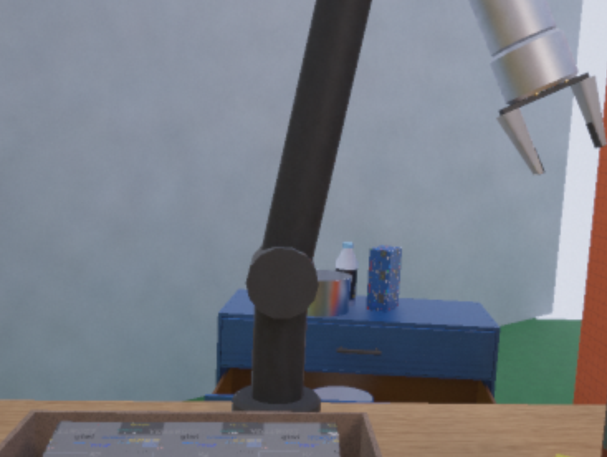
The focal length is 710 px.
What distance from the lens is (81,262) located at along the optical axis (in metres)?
2.738

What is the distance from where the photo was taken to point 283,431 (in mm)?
516

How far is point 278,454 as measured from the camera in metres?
0.493

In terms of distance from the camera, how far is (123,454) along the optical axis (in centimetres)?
48.9

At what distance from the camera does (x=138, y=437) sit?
0.505 m

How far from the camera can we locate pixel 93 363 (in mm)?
2811

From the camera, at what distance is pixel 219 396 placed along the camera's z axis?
1636mm

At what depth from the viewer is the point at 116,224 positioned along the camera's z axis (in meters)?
2.810
